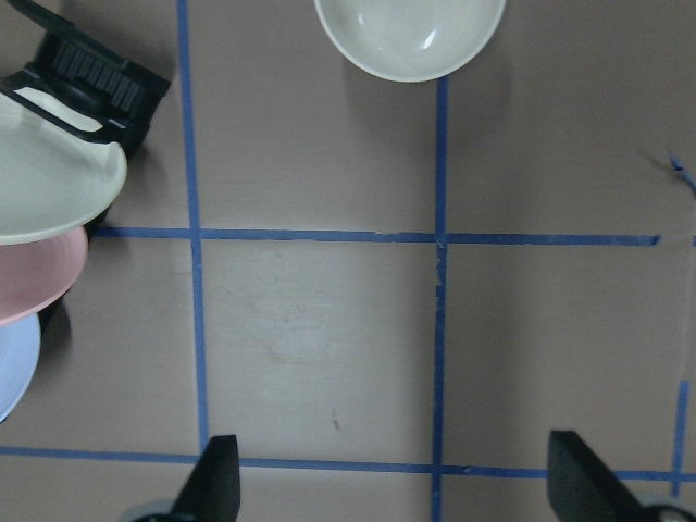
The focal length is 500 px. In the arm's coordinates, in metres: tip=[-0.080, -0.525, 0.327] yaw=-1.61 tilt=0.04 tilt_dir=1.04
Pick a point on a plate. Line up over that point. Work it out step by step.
Plate: pixel (39, 271)
Going straight down, the gripper lands at: (377, 288)
Offset right in the picture ≈ -0.287 m
Offset up in the picture ≈ 0.031 m
Picture right, in the arm's axes = (cos(yaw), sin(yaw)) = (cos(-1.61), sin(-1.61)) = (-0.039, -0.999)
Picture up, in the arm's axes = (-sin(yaw), cos(yaw)) = (0.999, -0.039)
Move = offset right × picture right + offset up × picture up = -0.287 × (-0.039, -0.999) + 0.031 × (0.999, -0.039) = (0.042, 0.286) m
New position = tip + move = (-0.080, -0.525) + (0.042, 0.286) = (-0.038, -0.239) m
Length of the move = √(0.042² + 0.286²) = 0.289 m
Already lined up (within 0.02 m)? 0.289 ≥ 0.02, so no
